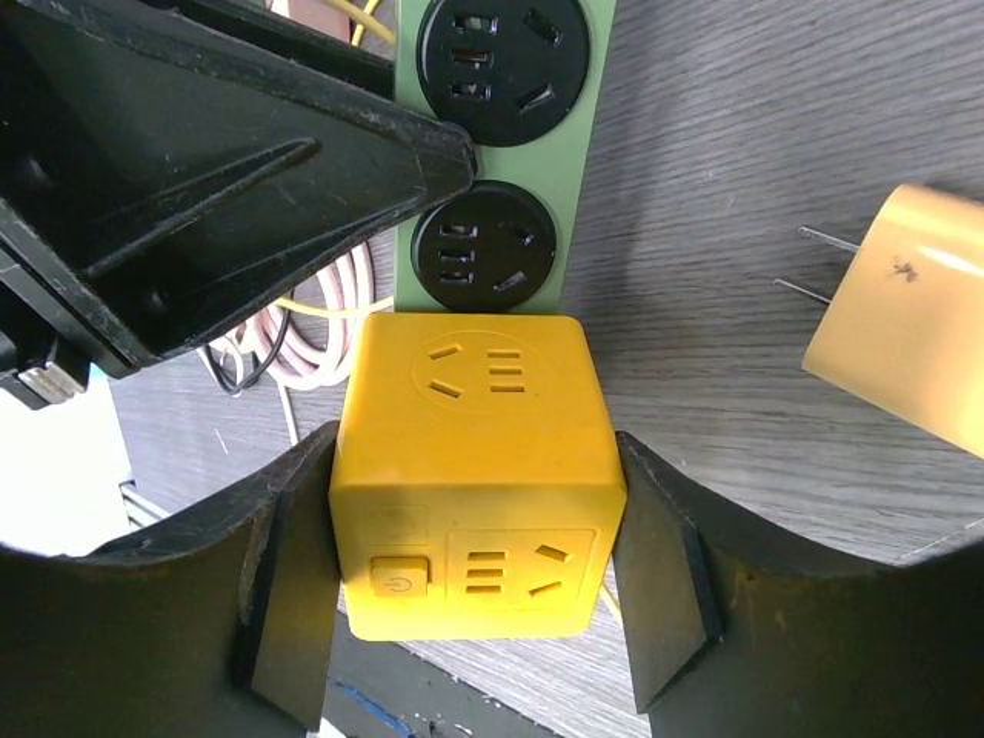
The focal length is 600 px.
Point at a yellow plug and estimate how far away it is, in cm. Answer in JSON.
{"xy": [477, 495], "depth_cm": 11.2}
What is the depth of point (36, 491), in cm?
69.9
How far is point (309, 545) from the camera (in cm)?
10.4
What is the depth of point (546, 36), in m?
0.124
